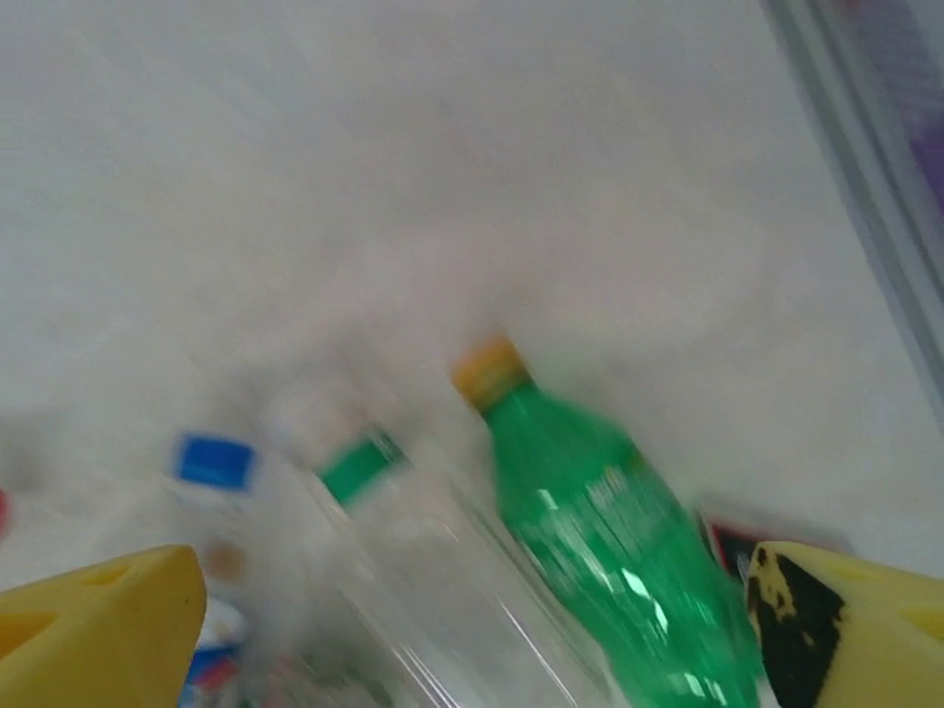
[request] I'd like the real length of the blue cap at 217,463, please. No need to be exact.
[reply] 1 inch
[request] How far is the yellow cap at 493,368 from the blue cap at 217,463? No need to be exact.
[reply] 5 inches
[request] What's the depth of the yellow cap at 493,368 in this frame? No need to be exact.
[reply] 9 inches
